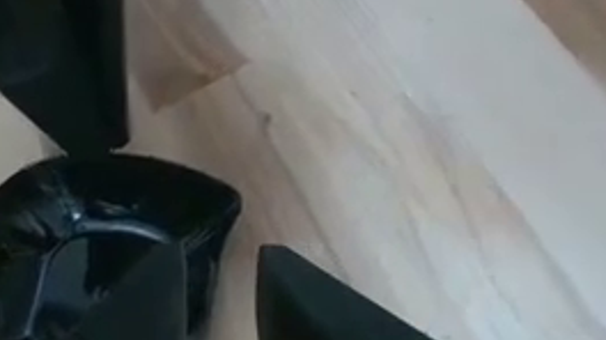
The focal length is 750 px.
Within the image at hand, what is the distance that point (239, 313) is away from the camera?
9.47 inches

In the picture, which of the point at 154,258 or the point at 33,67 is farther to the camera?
the point at 33,67

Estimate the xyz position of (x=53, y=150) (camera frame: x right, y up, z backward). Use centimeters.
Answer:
(-9.3, 0.7, -27.2)

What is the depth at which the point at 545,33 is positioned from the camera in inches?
10.48

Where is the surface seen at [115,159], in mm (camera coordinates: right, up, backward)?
(-60, 3, -238)

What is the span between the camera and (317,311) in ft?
0.280

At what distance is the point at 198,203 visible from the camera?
232 millimetres

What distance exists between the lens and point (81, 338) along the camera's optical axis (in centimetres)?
7.3

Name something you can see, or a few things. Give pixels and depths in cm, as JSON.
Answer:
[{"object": "plate", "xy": [81, 269], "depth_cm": 23.0}]

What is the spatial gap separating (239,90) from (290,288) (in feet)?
0.613

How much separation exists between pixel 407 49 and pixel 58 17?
122 millimetres

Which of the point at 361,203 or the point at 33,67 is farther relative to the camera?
the point at 361,203

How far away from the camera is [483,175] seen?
25.0 cm

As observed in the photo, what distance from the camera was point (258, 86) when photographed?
27.2 cm

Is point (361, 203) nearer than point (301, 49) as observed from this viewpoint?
Yes

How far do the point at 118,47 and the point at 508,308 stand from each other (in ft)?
0.460

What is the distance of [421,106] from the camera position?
26.1 centimetres

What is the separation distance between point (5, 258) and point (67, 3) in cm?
8.5
